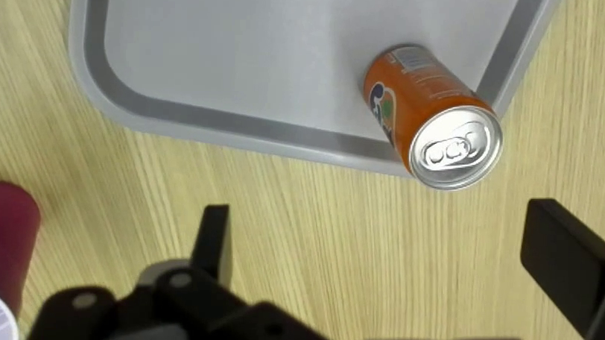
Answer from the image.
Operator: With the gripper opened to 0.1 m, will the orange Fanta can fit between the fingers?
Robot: yes
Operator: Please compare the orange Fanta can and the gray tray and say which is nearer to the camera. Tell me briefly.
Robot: The orange Fanta can is nearer the lens.
